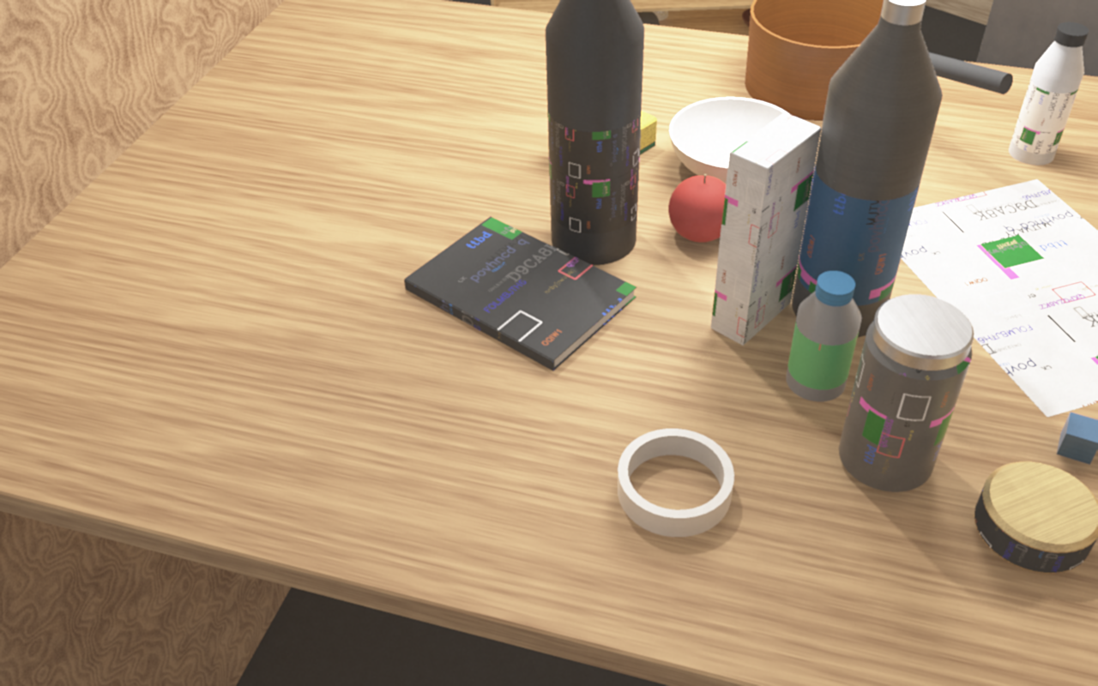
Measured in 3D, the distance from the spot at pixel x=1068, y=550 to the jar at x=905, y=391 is 16.4 cm.
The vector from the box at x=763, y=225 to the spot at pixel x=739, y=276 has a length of 6.0 cm.
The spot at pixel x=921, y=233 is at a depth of 108.9 cm.
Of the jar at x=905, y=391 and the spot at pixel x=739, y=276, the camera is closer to the jar at x=905, y=391.
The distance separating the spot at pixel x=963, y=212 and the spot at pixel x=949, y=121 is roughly 18.1 cm.
